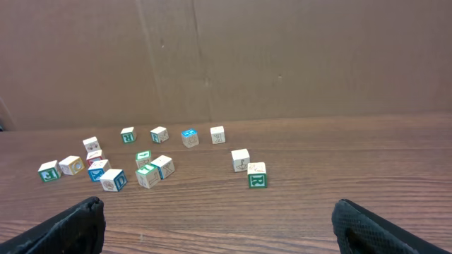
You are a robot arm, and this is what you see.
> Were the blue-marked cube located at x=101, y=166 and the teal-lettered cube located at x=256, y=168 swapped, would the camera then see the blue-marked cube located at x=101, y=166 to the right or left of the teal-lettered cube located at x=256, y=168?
right
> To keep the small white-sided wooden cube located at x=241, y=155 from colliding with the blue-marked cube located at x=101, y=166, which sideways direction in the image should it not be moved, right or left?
left
